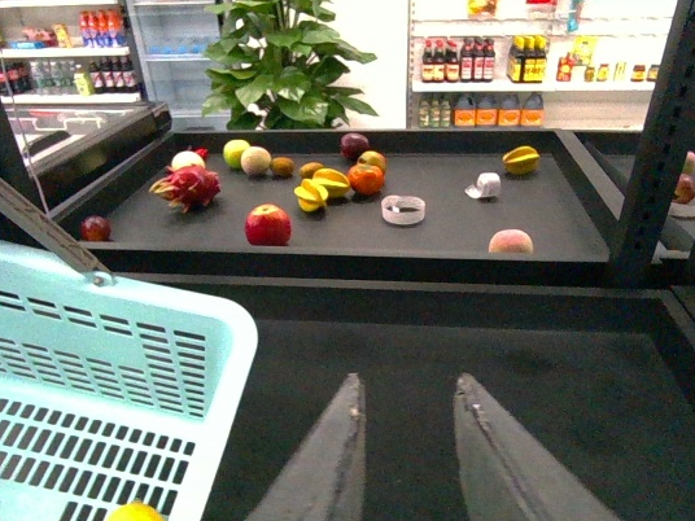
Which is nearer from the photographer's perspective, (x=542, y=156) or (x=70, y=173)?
(x=70, y=173)

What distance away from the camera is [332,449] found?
75 mm

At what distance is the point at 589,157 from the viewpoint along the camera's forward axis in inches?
50.08

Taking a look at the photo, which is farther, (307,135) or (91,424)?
(307,135)

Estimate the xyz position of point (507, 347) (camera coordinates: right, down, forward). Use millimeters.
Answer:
(244, 134, 780)

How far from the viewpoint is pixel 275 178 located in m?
1.408

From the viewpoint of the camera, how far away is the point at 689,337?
691mm

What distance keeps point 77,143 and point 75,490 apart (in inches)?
40.00

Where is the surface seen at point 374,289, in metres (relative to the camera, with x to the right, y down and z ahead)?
(0.042, 0.047, 0.820)

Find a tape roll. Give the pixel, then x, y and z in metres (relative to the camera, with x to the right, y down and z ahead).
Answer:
(405, 208), at (0.131, -0.119, 1.174)

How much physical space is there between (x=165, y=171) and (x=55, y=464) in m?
1.105

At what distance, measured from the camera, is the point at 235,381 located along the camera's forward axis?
374 mm

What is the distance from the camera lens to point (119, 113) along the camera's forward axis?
1.524 metres

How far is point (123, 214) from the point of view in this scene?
1.239m

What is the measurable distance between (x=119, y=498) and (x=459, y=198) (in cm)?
97.3

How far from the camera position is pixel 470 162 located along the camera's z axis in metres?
1.457

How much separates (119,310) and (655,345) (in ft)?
2.430

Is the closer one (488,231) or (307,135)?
(488,231)
